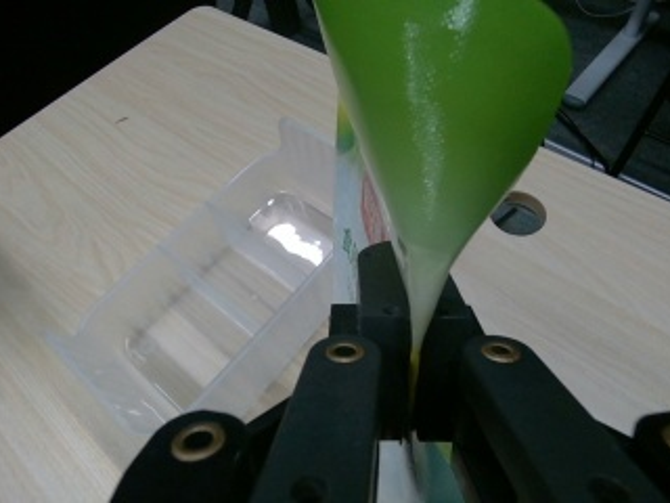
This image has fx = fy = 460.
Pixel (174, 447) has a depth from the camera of 0.06m.
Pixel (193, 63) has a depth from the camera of 0.59m.
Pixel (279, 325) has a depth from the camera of 0.29m.
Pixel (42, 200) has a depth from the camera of 0.50m.
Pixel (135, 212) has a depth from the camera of 0.47m.
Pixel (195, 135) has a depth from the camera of 0.52m.
